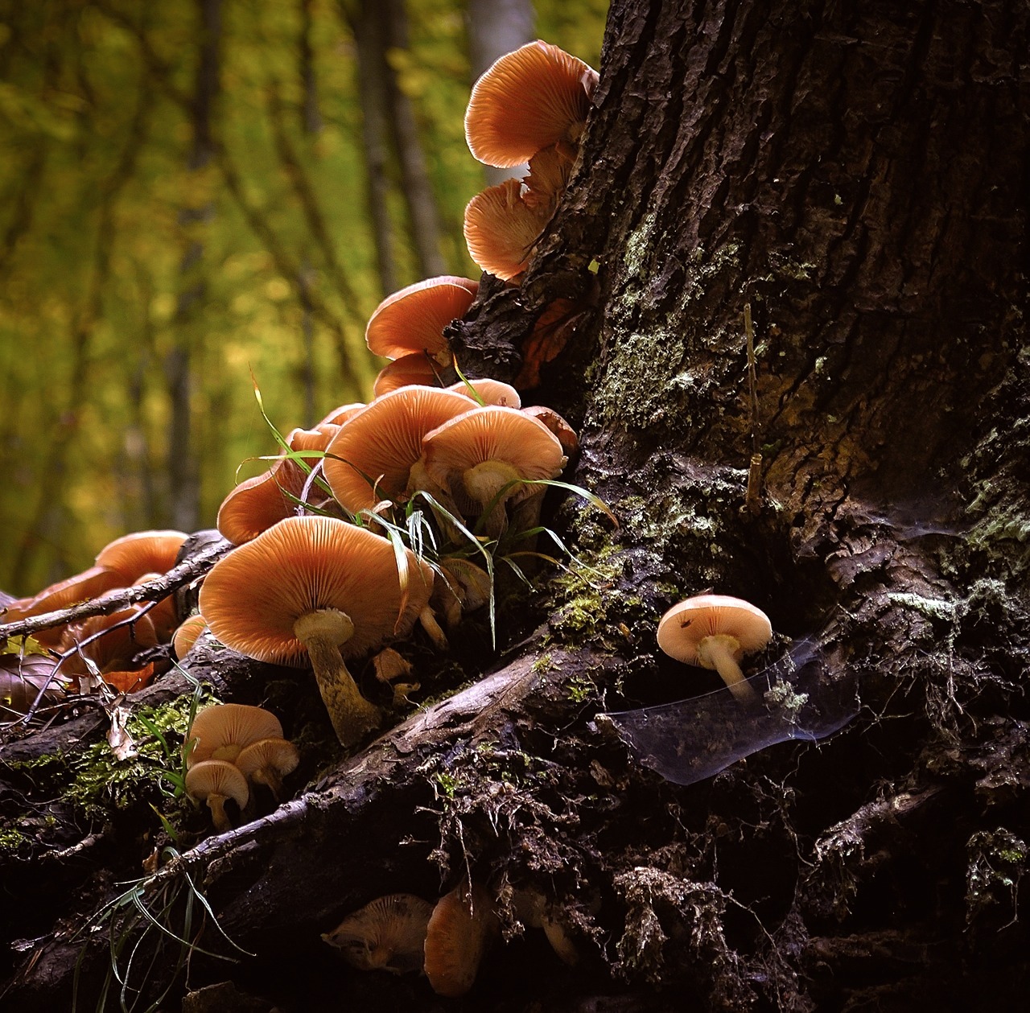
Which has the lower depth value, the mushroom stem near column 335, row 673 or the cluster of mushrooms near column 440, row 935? The cluster of mushrooms.
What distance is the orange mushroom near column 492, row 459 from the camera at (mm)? Approximately 376 millimetres.
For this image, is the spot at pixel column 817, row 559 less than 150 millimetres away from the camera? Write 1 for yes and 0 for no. 0
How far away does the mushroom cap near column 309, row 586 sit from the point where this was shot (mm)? Approximately 346 millimetres.
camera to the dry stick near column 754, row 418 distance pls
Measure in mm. Approximately 328 millimetres.
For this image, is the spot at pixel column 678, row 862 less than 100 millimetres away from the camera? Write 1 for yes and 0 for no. 0
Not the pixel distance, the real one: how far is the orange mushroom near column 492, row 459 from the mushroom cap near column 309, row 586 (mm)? Approximately 80 millimetres.
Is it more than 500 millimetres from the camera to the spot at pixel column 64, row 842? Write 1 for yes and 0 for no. 0
